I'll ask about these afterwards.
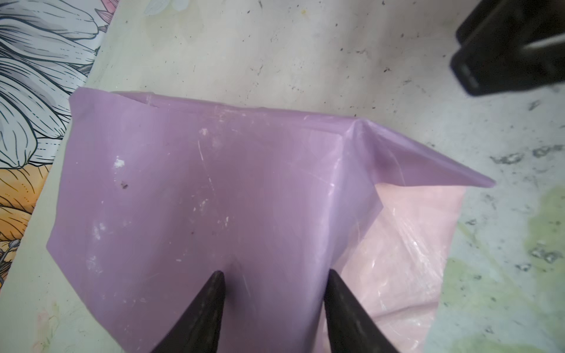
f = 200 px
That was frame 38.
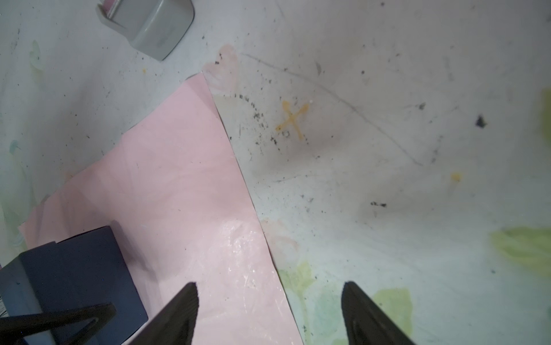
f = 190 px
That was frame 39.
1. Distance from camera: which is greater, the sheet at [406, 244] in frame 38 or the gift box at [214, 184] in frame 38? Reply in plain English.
The sheet, it's more distant.
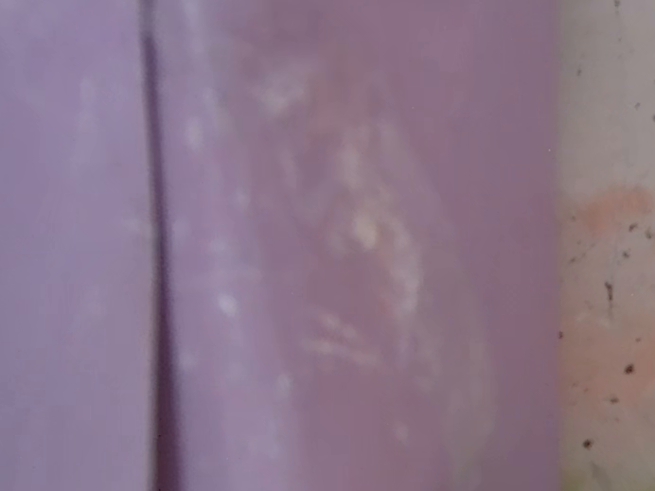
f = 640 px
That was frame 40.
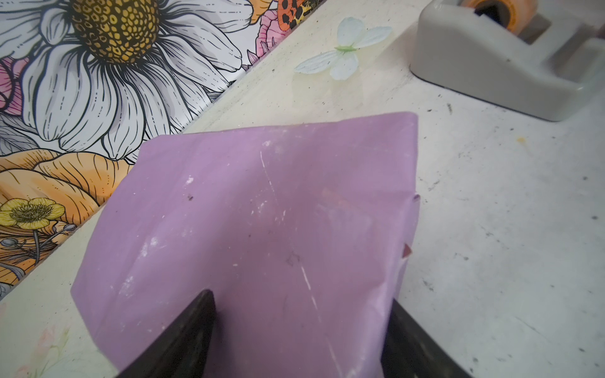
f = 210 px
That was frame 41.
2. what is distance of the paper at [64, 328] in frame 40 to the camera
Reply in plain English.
6.6 cm.
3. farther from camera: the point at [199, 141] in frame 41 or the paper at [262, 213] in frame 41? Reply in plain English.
Probably the point at [199, 141] in frame 41.
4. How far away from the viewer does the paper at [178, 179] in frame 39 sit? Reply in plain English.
Looks like 18.4 cm.
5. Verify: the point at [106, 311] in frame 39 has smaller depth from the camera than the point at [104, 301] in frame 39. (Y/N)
Y
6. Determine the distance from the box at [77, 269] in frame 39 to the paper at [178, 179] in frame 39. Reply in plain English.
Estimated: 15.5 cm.
